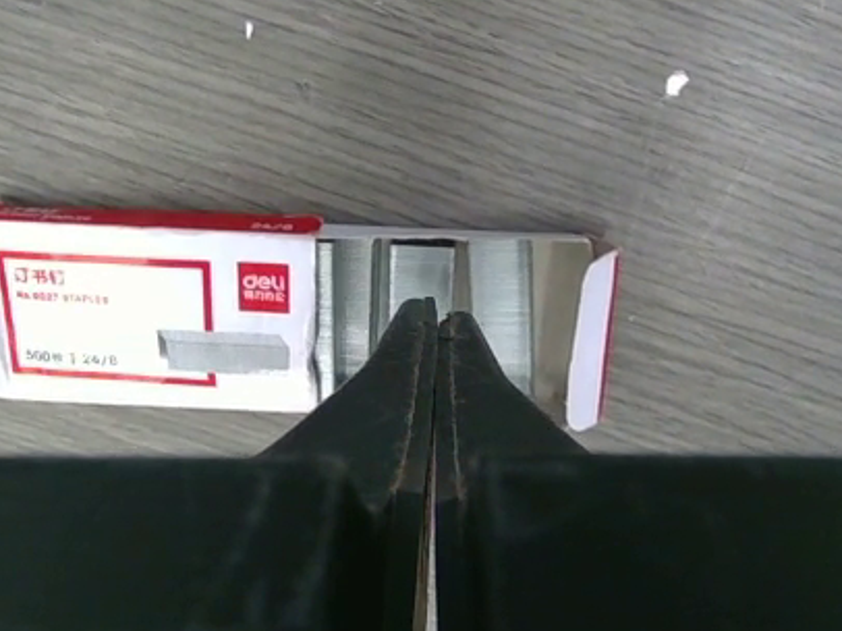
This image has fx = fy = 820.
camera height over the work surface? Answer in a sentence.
The camera is at 15.4 cm.
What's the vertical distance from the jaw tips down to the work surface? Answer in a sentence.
The drop is 1.8 cm.
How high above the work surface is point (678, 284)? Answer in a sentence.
Its height is 0.0 cm.
